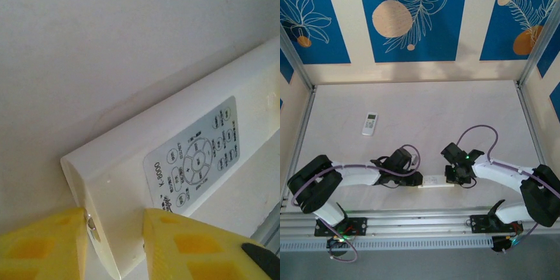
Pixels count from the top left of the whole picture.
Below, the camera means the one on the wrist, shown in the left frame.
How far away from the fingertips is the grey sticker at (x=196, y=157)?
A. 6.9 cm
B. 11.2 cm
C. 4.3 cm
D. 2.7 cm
C
